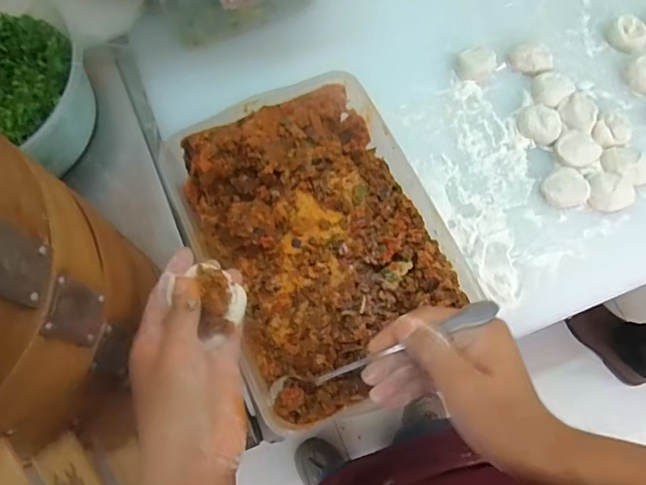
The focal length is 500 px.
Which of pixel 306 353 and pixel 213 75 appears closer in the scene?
pixel 306 353

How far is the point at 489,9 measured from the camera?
61.2 cm

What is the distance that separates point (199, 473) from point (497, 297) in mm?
330

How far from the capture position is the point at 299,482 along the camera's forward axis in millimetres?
1122

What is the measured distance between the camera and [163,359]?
0.276 m

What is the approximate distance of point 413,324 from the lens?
0.300 m

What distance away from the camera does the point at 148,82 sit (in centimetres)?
58.2

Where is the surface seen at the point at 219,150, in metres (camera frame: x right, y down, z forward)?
(-0.084, -0.074, 0.402)

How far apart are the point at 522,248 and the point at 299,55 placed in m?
0.370

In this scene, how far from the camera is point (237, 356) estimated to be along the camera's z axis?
33.1 centimetres

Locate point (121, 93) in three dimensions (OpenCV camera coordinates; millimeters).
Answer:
(-228, -168, 562)

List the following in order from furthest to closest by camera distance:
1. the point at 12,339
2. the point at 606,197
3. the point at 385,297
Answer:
the point at 606,197 > the point at 385,297 > the point at 12,339

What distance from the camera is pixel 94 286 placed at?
0.279 m

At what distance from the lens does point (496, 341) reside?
0.283 metres

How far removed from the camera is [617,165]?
51.5cm

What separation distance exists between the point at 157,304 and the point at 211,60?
15.59 inches

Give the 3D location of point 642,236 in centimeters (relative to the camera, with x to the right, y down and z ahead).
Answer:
(32.6, -0.6, 50.6)

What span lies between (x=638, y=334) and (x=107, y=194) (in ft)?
3.614

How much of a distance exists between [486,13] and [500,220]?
28.0 cm

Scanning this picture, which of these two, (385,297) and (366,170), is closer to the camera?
(385,297)

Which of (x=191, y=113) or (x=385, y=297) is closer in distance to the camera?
(x=385, y=297)

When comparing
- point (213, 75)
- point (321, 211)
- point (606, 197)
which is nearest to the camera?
point (321, 211)

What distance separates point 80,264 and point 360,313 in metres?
0.207
